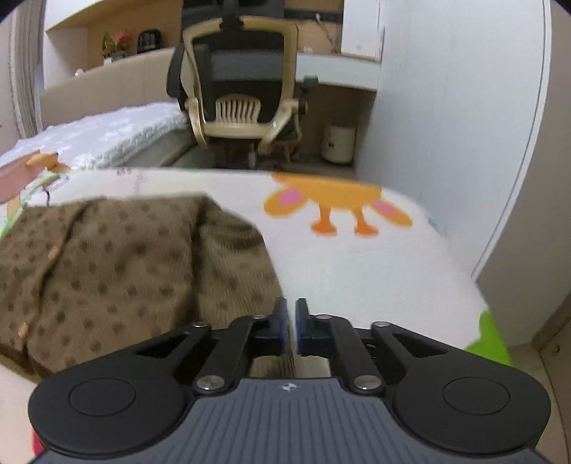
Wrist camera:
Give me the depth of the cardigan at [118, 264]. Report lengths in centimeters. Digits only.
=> 18.2
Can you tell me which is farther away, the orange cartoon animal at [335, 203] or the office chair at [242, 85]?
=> office chair
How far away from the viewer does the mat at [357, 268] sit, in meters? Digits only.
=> 0.241
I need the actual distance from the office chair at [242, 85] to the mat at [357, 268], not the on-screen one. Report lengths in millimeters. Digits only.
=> 990
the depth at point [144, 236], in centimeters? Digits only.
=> 20.1
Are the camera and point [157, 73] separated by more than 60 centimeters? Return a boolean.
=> true
